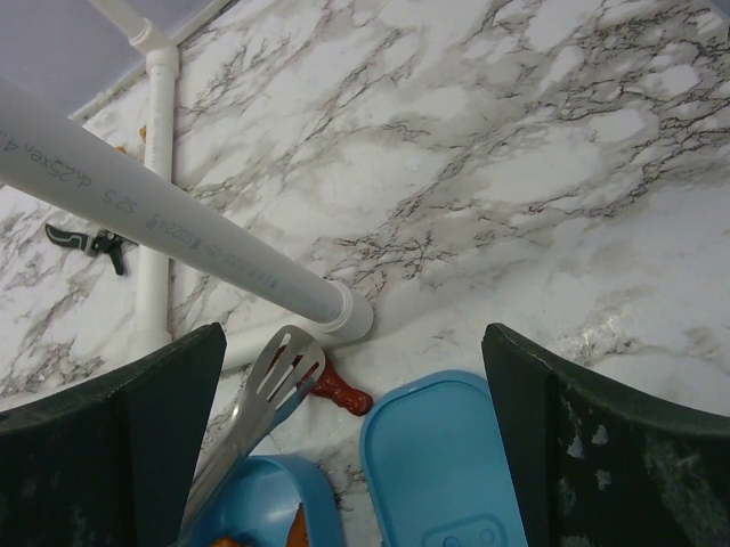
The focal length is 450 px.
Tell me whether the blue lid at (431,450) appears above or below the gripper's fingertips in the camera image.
below
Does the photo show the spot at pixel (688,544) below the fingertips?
yep
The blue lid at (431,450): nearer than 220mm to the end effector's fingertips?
yep
